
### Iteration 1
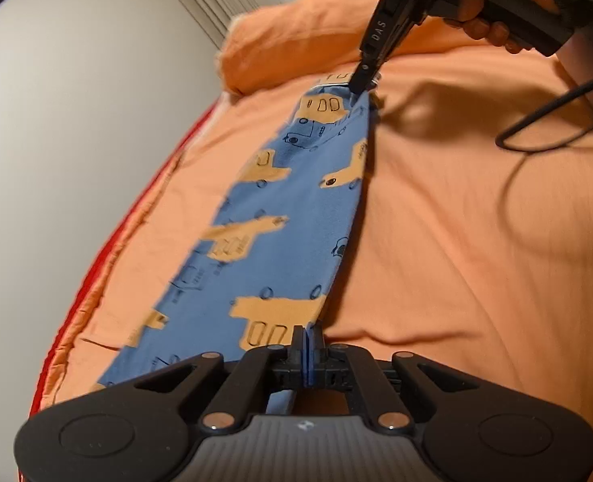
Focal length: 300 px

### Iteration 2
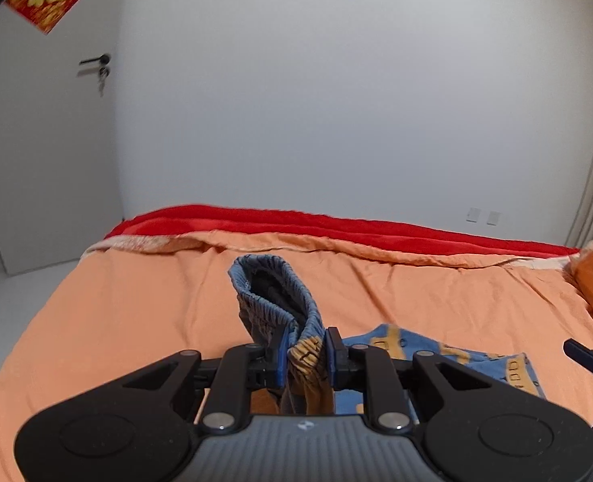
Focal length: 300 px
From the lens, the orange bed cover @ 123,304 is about 33.6 cm away.
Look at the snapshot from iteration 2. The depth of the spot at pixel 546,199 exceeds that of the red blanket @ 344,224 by 89.4 cm.
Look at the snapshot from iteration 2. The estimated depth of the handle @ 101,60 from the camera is 98.7 cm.
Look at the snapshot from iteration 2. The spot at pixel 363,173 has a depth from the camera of 140.9 cm.
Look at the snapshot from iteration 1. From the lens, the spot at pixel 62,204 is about 106.3 cm away.
